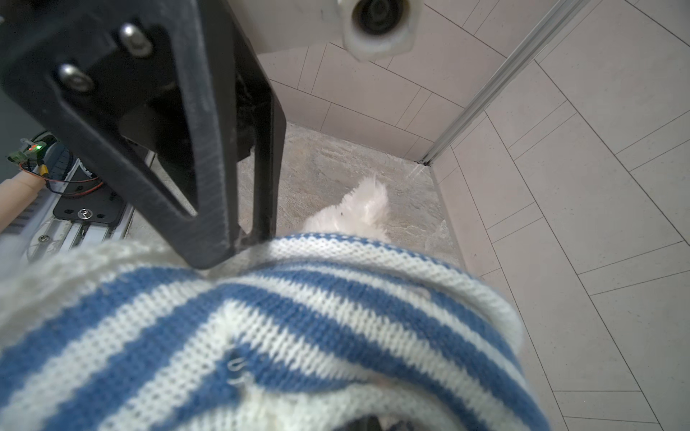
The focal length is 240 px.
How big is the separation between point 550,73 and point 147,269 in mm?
784

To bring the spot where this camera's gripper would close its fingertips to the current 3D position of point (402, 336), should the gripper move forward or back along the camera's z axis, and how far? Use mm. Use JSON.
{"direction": "back", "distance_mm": 33}

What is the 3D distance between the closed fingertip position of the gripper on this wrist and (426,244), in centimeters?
57.3

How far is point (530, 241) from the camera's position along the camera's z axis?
52.5cm

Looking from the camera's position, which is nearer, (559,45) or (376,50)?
(376,50)

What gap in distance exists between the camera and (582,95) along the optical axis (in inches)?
18.78

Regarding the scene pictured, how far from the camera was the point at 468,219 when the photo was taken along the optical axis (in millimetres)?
671

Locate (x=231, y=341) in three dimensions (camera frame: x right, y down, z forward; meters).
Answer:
(-0.024, 0.024, 0.057)

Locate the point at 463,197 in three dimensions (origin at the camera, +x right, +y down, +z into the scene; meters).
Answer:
(0.377, -0.094, 0.696)

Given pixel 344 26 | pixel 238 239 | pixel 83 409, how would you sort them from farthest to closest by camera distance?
pixel 344 26 → pixel 238 239 → pixel 83 409

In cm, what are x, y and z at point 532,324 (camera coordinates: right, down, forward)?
(41.7, 17.9, 50.2)

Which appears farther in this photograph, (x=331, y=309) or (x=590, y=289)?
(x=590, y=289)

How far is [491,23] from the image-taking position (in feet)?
1.763

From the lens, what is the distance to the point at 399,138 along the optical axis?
0.772 m

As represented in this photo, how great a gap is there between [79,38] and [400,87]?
27.71 inches

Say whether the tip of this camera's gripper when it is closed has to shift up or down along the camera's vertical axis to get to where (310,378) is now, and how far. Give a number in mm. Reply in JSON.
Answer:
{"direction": "up", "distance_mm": 19}

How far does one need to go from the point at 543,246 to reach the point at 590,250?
0.236 ft

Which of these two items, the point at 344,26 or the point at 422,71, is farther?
the point at 422,71

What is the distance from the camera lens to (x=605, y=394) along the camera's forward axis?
15.59 inches

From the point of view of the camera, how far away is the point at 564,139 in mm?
494

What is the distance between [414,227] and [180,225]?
2.005 feet

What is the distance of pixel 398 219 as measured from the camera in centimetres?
61.4

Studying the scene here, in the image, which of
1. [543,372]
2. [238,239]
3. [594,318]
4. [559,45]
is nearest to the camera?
[238,239]

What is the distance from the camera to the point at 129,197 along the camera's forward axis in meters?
0.071

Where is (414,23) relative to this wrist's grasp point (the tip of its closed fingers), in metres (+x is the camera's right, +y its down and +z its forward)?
(0.035, -0.132, 0.006)

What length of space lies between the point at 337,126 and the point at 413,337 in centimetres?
73.6

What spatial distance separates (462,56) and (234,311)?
0.757m
